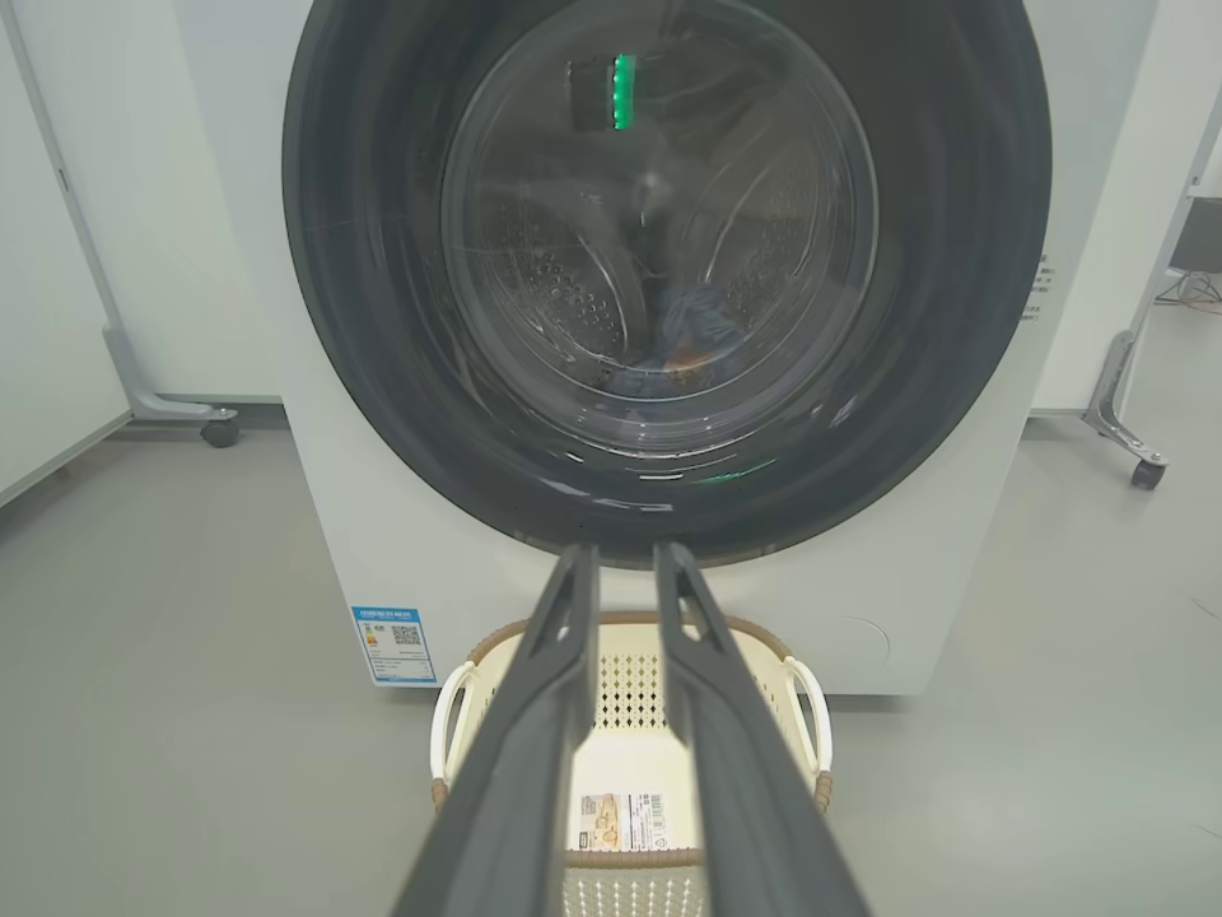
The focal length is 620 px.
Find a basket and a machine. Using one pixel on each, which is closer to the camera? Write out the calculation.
Basket: at (634, 762), depth ≈ 60.4 cm
Machine: at (662, 240), depth ≈ 47.2 cm
Depths: 47.2 < 60.4
Closer: machine
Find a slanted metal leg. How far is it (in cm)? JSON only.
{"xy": [1104, 422], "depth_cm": 114.6}
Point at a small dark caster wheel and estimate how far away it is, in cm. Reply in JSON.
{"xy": [222, 431], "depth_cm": 106.8}
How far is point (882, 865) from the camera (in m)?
0.527
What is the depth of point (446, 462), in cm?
47.4
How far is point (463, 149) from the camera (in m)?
0.414
